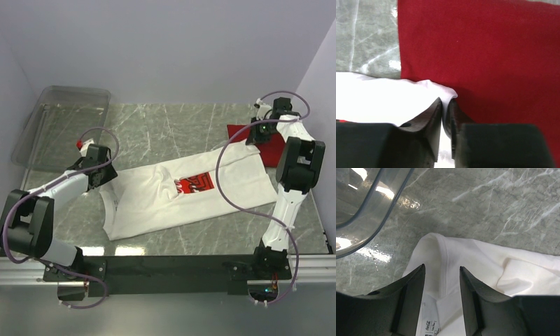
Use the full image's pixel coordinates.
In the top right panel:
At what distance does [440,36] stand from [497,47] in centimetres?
5.6

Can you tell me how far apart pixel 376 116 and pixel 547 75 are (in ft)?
0.73

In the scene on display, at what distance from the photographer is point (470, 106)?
0.483 ft

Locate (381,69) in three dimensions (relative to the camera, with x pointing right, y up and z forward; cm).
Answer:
(-10.1, 2.1, 19.9)

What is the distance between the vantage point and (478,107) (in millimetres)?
144

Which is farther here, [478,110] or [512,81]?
[478,110]

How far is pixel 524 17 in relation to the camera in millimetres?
105

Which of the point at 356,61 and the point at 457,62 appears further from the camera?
the point at 356,61

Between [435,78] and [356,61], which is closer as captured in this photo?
[435,78]

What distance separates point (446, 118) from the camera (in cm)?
13.7

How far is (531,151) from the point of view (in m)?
0.03

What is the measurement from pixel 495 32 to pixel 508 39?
0.01 m

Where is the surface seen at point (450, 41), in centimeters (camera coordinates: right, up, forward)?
(0.0, 4.1, 13.4)

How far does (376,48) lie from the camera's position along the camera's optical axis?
0.624 feet

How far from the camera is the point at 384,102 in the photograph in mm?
195

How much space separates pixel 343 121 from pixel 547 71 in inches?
12.55

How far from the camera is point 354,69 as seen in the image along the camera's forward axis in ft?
0.71
